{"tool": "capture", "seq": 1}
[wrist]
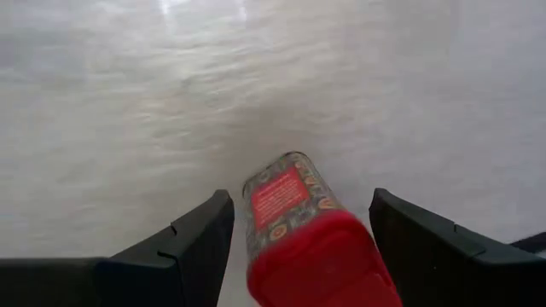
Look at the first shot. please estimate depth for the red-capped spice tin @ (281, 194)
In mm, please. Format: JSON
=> {"result_mm": 134}
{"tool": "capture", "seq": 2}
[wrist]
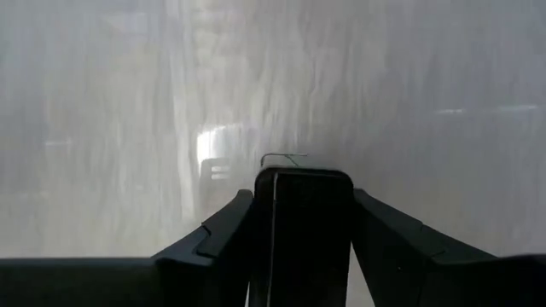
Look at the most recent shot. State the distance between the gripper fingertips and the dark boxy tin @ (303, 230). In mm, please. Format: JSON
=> {"result_mm": 18}
